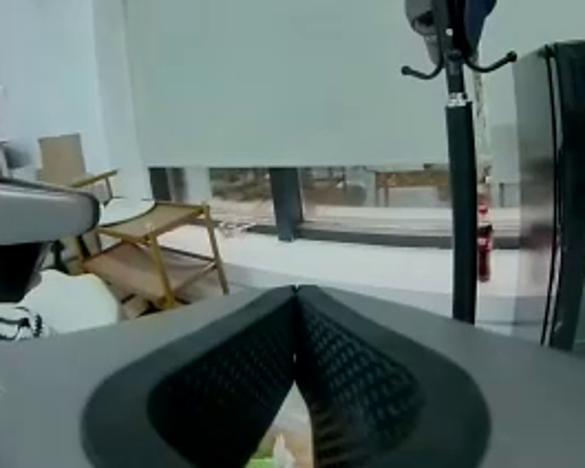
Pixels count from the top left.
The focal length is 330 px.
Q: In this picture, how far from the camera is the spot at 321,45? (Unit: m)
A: 1.030 metres
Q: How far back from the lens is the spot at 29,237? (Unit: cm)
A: 16.9 centimetres
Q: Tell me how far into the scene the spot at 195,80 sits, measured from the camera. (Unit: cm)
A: 137.0 centimetres
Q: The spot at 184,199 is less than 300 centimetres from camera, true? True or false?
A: true
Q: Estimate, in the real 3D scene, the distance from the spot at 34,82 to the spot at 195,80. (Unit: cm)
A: 156.7 centimetres
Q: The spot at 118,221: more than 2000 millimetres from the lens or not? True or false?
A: false
